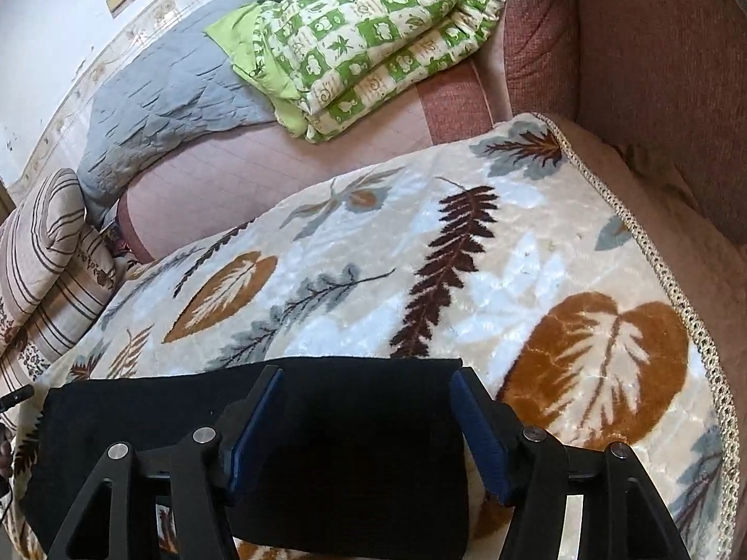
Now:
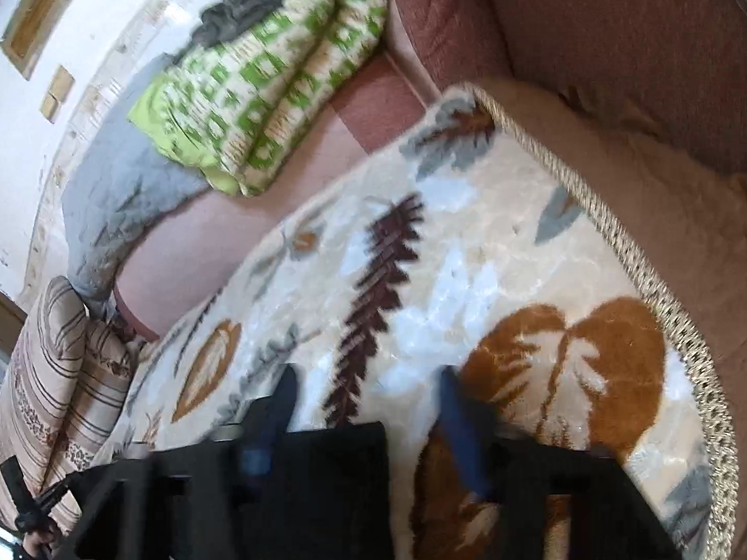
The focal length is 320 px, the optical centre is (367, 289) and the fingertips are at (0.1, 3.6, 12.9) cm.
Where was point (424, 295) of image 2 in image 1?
[499, 265]
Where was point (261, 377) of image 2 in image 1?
[310, 305]
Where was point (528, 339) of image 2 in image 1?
[590, 316]
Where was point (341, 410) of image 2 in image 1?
[410, 348]
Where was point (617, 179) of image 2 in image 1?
[659, 225]
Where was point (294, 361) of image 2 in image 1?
[353, 297]
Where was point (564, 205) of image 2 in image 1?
[618, 229]
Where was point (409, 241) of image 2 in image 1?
[482, 220]
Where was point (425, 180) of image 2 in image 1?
[497, 178]
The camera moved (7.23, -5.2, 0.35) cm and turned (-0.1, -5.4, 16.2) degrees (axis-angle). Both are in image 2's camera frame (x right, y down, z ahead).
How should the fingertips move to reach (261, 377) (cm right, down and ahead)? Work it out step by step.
Same point in image 1: (310, 305)
Lens distortion: too large to triangulate
Estimated depth ≈ 25.5 cm
Right of the camera ≈ -9.0 cm
Down from the camera ≈ 7.5 cm
Offset = (right, down, depth) − fingertips = (-9.0, 7.5, 25.5) − (0.1, 3.6, 12.9) = (-9.1, 3.9, 12.6) cm
Would the fingertips close on that exact spot? no
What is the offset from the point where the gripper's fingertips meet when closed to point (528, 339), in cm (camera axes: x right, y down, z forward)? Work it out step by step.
Same point in image 1: (590, 316)
Lens distortion: too large to triangulate
Estimated depth ≈ 15.0 cm
Right of the camera ≈ 8.4 cm
Down from the camera ≈ 2.6 cm
Offset = (right, down, depth) − fingertips = (8.4, 2.6, 15.0) − (0.1, 3.6, 12.9) = (8.3, -1.0, 2.1) cm
Would the fingertips close on that exact spot? no
